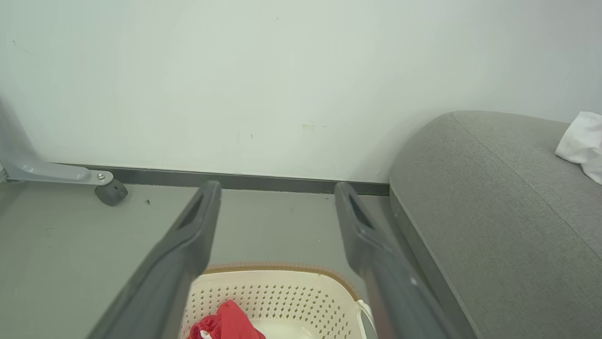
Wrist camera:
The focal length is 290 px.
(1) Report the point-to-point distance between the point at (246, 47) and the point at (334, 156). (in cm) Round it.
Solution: 34
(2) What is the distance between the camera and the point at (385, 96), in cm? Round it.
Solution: 66
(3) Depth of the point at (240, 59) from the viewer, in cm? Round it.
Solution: 55
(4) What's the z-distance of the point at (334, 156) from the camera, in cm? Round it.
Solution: 74
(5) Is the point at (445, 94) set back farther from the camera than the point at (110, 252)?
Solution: yes
